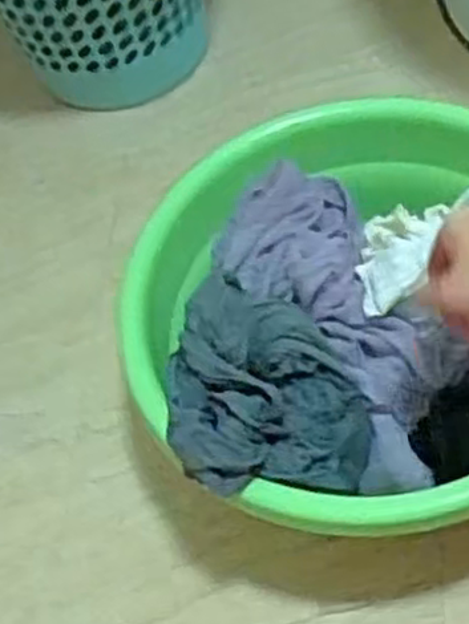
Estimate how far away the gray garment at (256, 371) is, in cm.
63.7
